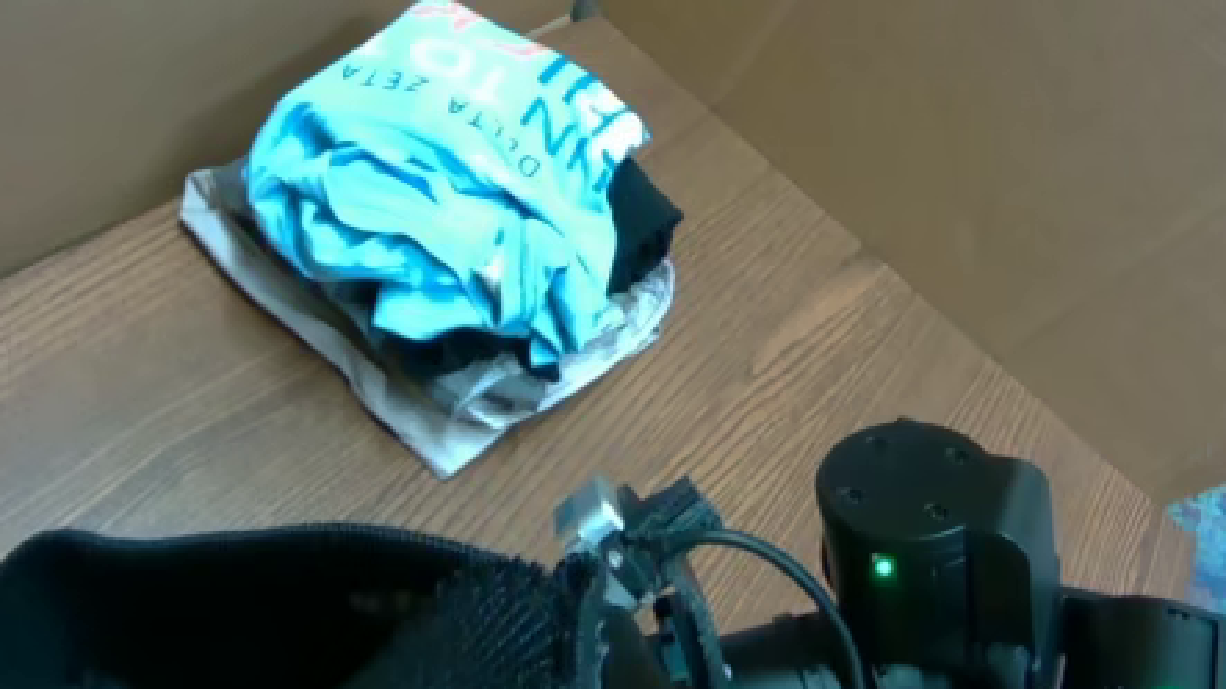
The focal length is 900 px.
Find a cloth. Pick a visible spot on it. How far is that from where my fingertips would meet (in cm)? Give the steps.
Where the fingertips would meet: at (559, 642), depth ≈ 9.5 cm
Cloth: at (438, 153), depth ≈ 53.8 cm
Ahead = object depth - fingertip depth = 53.8 - 9.5 = 44.3 cm
Right of the fingertips ≈ -7.7 cm
Down from the fingertips ≈ -13.6 cm
Distance = √(ahead² + right² + down²) = √(44.3² + (-7.7)² + (-13.6)²) = 47.0 cm
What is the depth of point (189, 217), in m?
0.62
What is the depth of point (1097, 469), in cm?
87.0
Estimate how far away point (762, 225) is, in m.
0.88
